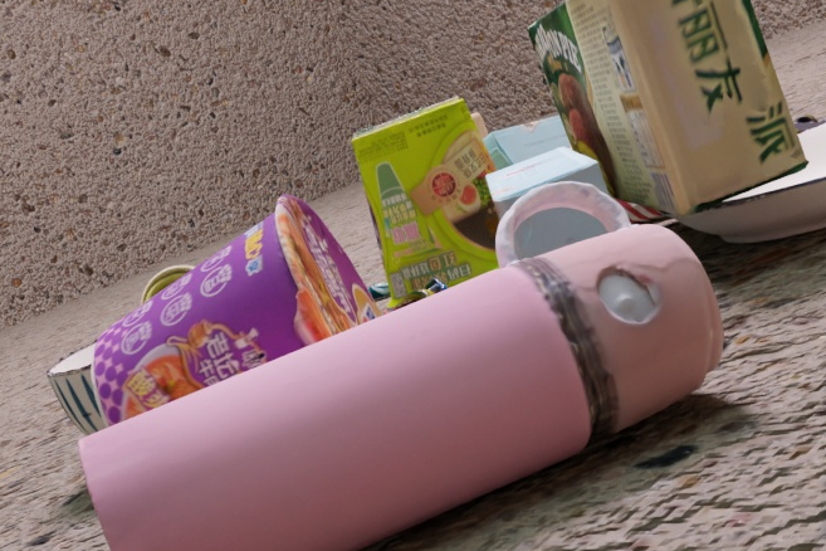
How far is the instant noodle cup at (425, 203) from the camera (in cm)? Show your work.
Edge pixels: (415, 111), (455, 285)
Real size: about 12.0 cm
Size in pixels = sqrt((455 - 415)^2 + (285 - 111)^2) = 179 px
Focal length: about 1150 px
Depth = focal length * real size / size in pixels = 1150 * 12.0 / 179 = 77.1 cm
